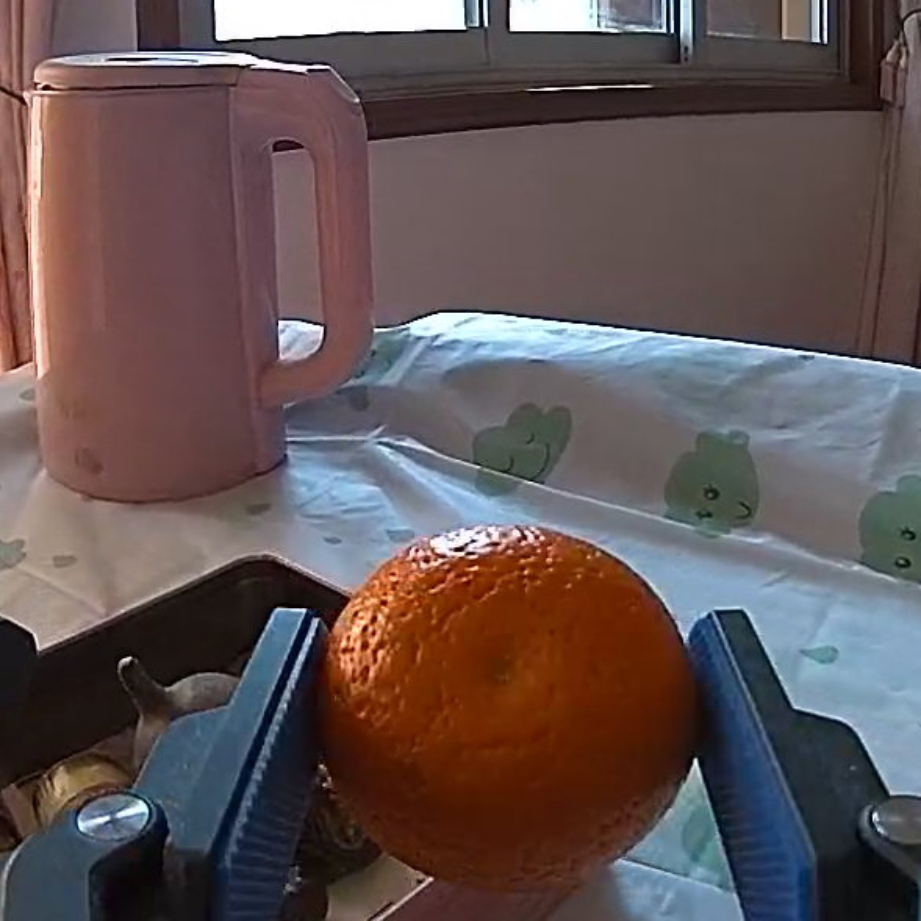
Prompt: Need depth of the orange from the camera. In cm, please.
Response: 9.7 cm

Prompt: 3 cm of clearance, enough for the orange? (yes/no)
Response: No

